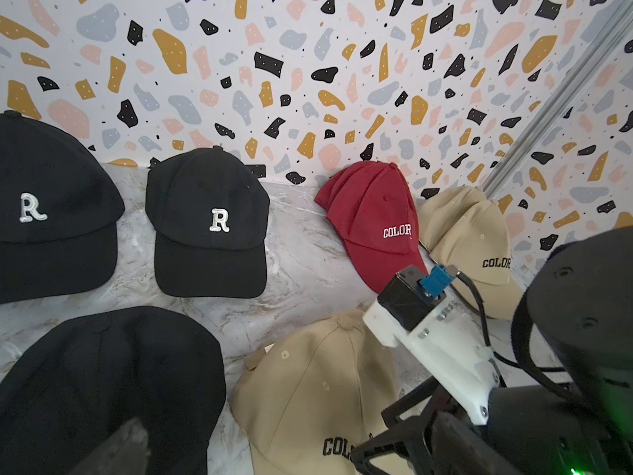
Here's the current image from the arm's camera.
> Which way should the end effector shift to line up with the corner tan cap near (316, 392), left or right?
right
> Along the approach direction, how far is the corner tan cap near (316, 392) past the fingertips?
approximately 124 millimeters
> side-to-side offset of the back black cap near (119, 366) from fingertips
136 millimeters to the left
